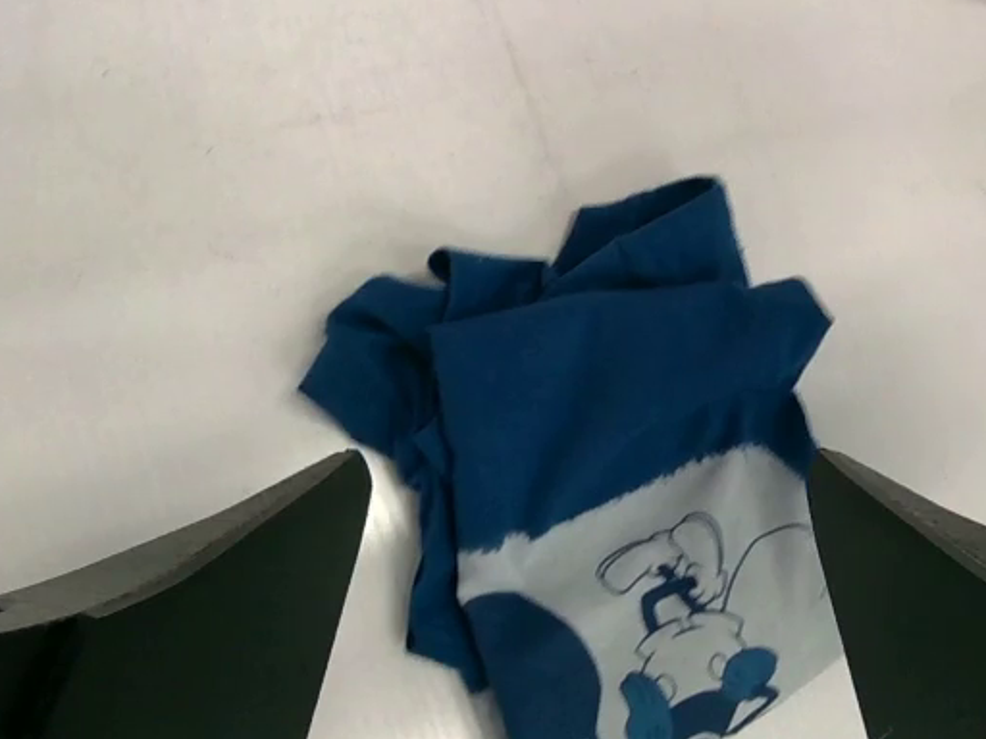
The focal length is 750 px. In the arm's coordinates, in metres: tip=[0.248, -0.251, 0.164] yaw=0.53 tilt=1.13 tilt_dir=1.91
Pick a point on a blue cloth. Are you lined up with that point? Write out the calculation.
Blue cloth: at (532, 389)
Where the gripper would land if lowered straight down: (440, 505)
Gap right in the image: about 0.027 m
Gap up in the image: about 0.040 m
Image right, in the arm's axes = (cos(yaw), sin(yaw)) = (cos(0.53), sin(0.53)) = (0.863, 0.506)
Image up, in the arm's axes = (-sin(yaw), cos(yaw)) = (-0.506, 0.863)
Move = gap right * image right + gap up * image up = 0.027 * (0.863, 0.506) + 0.040 * (-0.506, 0.863) = (0.003, 0.048) m
Goal = tip + move = (0.248, -0.251) + (0.003, 0.048) = (0.251, -0.203) m
Distance to move = sqrt(0.003^2 + 0.048^2) = 0.048 m
Lined up (within 0.02 m)? 0.048 >= 0.02, so no
